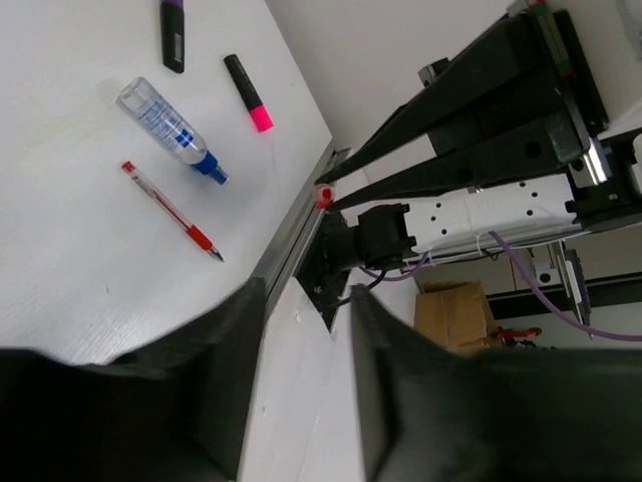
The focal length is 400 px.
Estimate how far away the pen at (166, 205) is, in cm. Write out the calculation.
Physical size ≈ 13.5 cm
Endpoints: (123, 163), (223, 261)
Size in pixels = √((223 - 123)² + (261 - 163)²) = 140 px
Distance = focal length · physical size / size in pixels = 400 · 13.5 / 140 = 38.6 cm
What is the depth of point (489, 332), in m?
0.920
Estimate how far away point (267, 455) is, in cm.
41.2
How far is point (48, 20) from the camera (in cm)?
31.5
